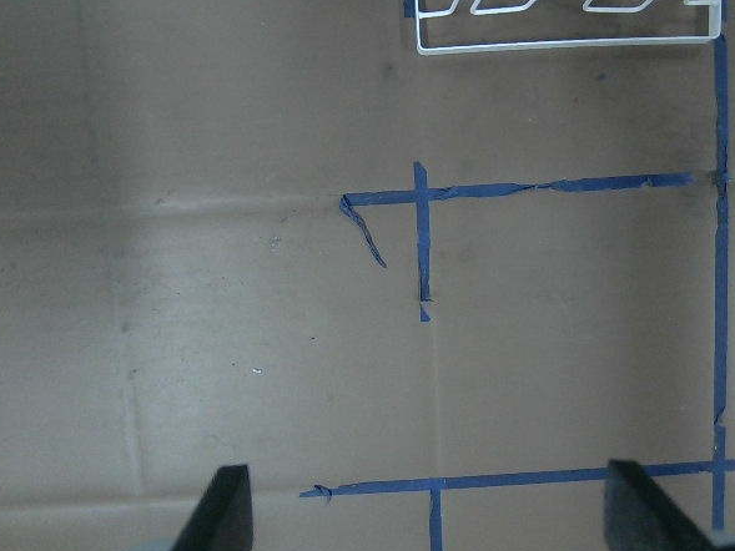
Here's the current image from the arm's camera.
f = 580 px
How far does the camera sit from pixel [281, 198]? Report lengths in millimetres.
460
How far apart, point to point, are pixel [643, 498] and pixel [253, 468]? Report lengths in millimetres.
411
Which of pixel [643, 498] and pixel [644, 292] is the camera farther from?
pixel [644, 292]
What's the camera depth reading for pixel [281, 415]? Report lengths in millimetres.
483
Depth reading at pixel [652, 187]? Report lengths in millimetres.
454
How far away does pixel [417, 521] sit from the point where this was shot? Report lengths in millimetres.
492
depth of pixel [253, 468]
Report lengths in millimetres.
489
